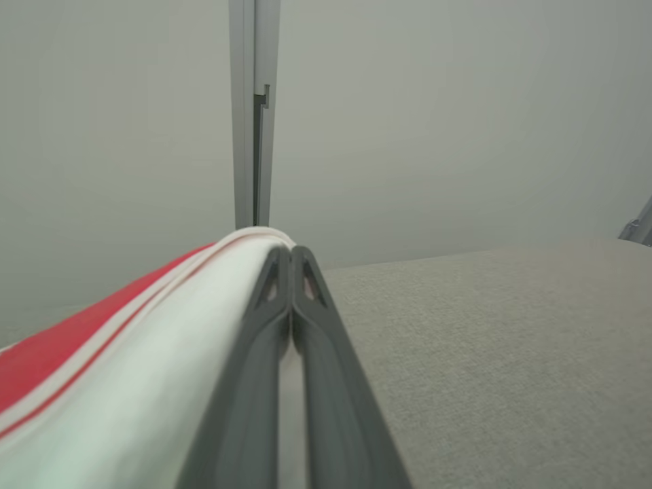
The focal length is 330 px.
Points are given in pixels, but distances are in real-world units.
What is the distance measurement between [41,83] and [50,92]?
0.048 ft

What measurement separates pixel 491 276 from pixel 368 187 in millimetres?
320

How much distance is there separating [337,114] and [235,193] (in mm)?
218

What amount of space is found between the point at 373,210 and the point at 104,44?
20.30 inches

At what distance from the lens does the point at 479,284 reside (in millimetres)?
364

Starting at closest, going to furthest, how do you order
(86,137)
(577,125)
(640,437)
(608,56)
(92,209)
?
(640,437) → (86,137) → (92,209) → (608,56) → (577,125)

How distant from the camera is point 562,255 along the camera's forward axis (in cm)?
44.0

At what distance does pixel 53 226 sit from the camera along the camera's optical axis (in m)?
0.486

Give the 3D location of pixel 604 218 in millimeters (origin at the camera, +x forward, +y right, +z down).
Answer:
(909, 735, -70)

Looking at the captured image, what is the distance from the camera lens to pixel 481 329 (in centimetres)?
30.4

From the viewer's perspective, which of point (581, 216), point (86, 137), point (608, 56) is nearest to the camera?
point (86, 137)

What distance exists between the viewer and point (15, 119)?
1.286ft

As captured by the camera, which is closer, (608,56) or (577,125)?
(608,56)

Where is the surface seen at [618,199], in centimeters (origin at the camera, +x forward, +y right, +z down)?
(87.8, 74.7, -11.6)

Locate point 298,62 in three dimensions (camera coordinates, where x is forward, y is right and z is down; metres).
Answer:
(0.485, -0.041, -0.273)

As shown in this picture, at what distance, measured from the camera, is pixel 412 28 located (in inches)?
20.02

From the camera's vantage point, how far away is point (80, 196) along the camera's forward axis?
47.3cm

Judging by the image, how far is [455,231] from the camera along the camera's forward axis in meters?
0.782

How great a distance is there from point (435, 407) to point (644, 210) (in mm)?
1046

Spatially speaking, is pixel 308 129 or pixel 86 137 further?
pixel 308 129

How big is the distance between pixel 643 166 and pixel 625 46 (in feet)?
1.131

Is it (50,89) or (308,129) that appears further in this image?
(308,129)

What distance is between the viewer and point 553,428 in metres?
0.228
